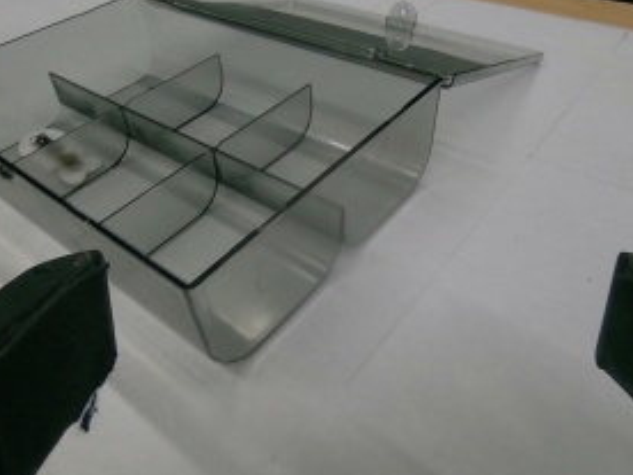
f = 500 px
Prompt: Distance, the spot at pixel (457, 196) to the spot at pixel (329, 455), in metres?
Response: ~0.115 m.

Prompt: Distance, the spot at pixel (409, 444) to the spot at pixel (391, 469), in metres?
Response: ~0.008 m.

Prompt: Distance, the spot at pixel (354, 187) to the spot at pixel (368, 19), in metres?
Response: ~0.209 m.

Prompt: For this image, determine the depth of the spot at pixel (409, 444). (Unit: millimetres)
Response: ~131 mm.

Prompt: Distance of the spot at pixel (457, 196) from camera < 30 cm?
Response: Yes.

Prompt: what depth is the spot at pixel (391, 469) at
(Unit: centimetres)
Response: ~12.6 cm.

